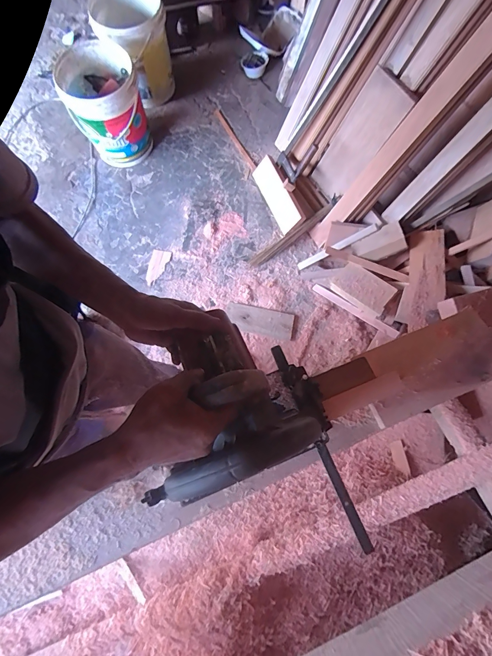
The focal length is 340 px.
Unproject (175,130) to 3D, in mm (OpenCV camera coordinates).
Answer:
(-335, -940, 1598)

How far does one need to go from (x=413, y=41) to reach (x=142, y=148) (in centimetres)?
115.6

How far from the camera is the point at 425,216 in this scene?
125.8 cm

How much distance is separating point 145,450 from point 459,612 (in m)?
0.591

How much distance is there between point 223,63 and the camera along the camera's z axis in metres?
1.684

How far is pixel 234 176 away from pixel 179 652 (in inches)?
65.63

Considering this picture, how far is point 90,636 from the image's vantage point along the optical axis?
914 mm

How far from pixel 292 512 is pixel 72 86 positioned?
1.782 metres

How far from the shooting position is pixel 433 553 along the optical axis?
2.940 ft

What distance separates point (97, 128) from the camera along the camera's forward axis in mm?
1348

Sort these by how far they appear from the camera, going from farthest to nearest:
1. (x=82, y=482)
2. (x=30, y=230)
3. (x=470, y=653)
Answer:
(x=470, y=653)
(x=30, y=230)
(x=82, y=482)

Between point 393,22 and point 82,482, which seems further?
point 393,22

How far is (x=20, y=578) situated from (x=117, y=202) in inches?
54.78

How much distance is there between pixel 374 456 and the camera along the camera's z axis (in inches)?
41.46

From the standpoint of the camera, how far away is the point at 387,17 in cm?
111.0

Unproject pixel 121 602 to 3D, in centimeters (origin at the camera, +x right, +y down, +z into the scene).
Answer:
(-37.7, 83.1, 101.5)

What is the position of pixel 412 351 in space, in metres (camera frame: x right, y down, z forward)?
(0.318, 0.045, 0.642)

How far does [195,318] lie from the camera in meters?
0.444

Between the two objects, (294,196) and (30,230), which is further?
(294,196)

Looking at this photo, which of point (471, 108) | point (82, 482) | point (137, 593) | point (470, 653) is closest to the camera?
point (82, 482)

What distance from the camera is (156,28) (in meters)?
1.369

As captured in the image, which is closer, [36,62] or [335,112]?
[335,112]

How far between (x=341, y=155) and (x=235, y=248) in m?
0.553
